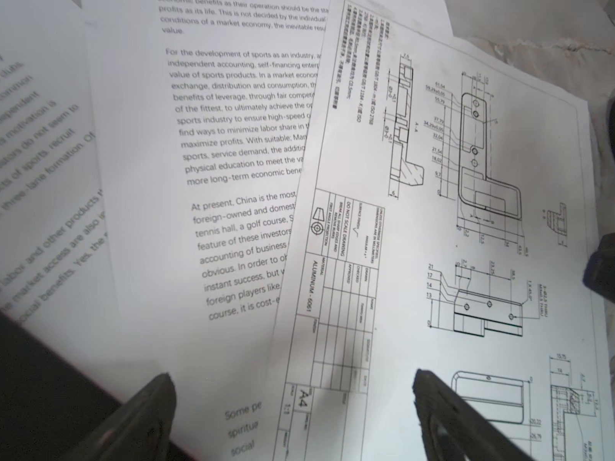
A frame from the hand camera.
**Question:** camera to pixel (346,382) distance pls
1. 3.1 cm 2. 6.0 cm 3. 1.6 cm 4. 11.6 cm
**Answer:** 4

**Question:** Quick check: how far is pixel (346,382) from pixel (213,158)?
1. 18.2 cm 2. 11.3 cm 3. 7.0 cm 4. 4.3 cm
**Answer:** 2

**Question:** Tell me how far into the scene pixel (135,184) sits, measured from the camera.
1. 10.5 cm 2. 20.2 cm
**Answer:** 1

**Question:** How far is pixel (213,158) from me, looking through this camera?
1. 11.7 cm 2. 8.2 cm
**Answer:** 1

